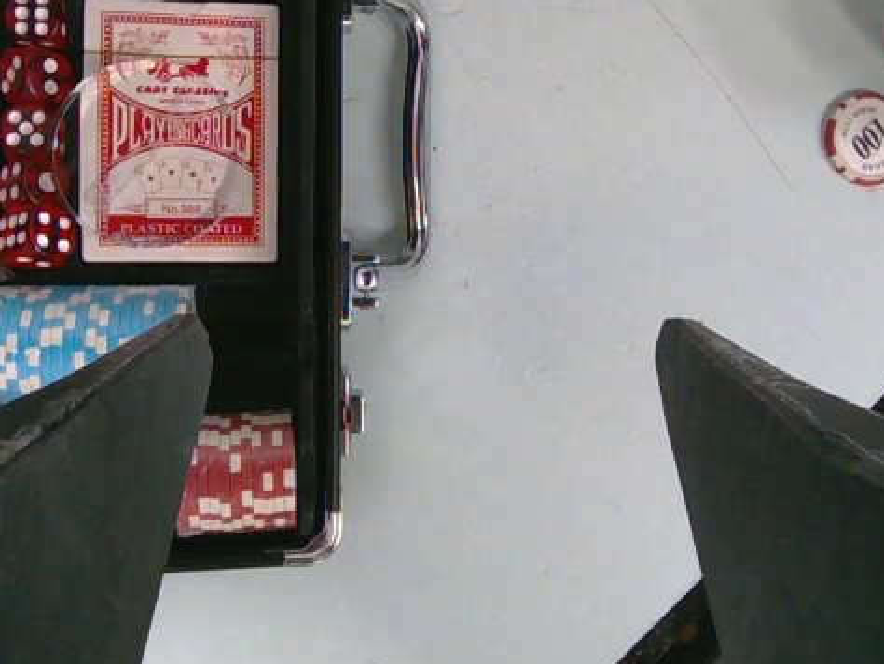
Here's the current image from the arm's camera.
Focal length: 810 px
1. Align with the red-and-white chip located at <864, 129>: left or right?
right
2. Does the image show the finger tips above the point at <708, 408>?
yes
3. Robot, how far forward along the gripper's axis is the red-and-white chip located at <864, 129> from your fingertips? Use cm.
17.3 centimetres
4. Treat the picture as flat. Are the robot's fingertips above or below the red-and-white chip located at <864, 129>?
below
